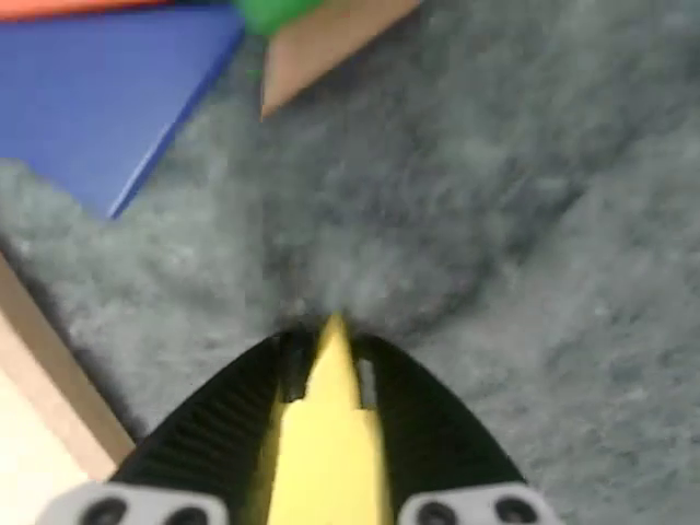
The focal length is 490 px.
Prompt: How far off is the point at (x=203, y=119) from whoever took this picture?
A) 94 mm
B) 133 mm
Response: A)

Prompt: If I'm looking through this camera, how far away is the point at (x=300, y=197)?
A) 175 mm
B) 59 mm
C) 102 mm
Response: C)

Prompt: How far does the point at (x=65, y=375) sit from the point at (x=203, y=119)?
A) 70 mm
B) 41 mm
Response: A)

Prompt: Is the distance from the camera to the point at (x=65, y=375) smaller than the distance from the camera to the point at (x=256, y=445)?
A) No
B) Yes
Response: A)

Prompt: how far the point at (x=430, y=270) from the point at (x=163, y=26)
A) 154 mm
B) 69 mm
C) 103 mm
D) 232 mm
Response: B)

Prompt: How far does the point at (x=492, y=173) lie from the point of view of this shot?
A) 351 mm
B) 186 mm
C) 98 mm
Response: C)

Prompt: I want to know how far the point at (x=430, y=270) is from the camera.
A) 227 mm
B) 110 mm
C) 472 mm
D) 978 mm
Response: B)

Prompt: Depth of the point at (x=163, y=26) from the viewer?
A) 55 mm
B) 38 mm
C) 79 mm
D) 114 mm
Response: C)

